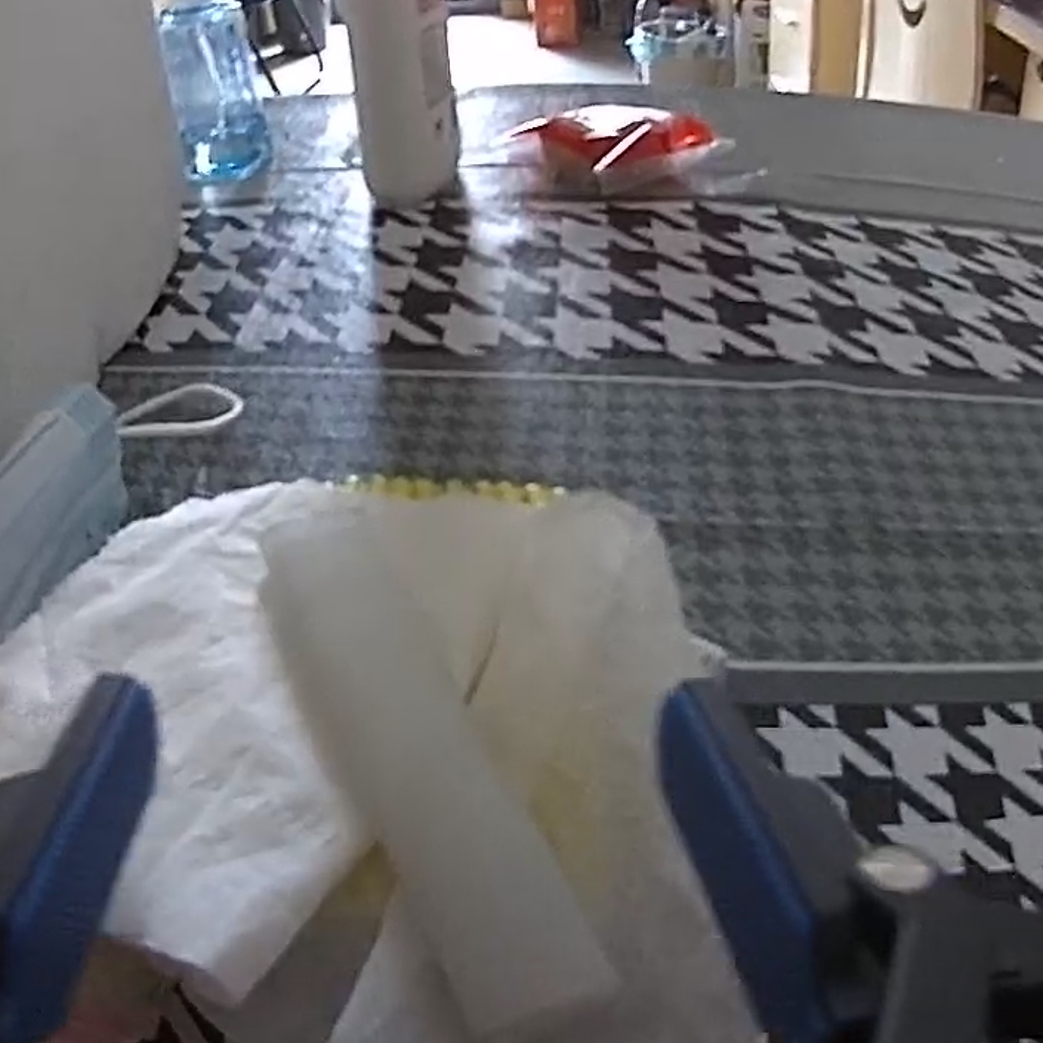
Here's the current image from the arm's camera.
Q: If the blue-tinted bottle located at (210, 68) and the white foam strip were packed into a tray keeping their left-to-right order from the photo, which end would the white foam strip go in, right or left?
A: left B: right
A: B: right
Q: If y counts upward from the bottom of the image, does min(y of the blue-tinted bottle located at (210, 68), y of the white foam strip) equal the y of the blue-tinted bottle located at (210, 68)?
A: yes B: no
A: B: no
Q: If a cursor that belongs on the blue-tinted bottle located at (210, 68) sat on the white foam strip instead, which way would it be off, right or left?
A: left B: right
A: B: right
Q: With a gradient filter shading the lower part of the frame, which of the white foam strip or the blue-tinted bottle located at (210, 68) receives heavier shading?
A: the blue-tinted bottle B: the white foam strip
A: B: the white foam strip
